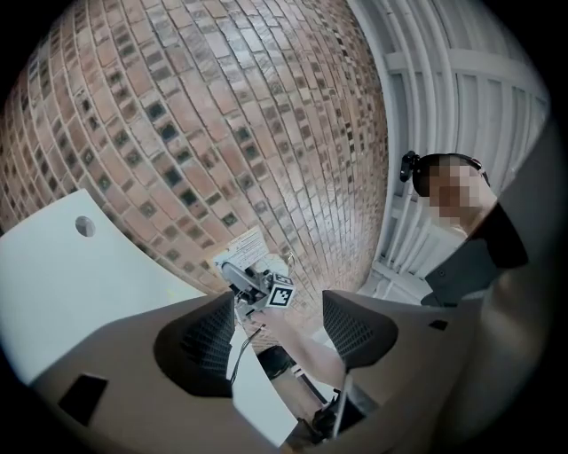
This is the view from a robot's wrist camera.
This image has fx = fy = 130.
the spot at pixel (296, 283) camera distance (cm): 88
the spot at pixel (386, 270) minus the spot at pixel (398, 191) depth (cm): 43
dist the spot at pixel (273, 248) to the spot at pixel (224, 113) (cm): 55
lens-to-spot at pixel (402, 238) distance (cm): 147
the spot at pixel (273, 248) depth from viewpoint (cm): 62
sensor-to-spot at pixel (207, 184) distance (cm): 37
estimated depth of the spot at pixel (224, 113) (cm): 31
